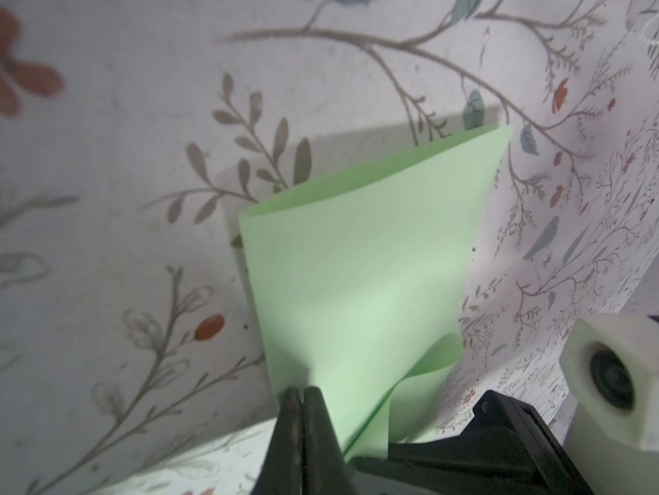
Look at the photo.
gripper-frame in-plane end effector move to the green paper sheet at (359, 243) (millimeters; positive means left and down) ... (-17, -51)
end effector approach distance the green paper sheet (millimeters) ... 12
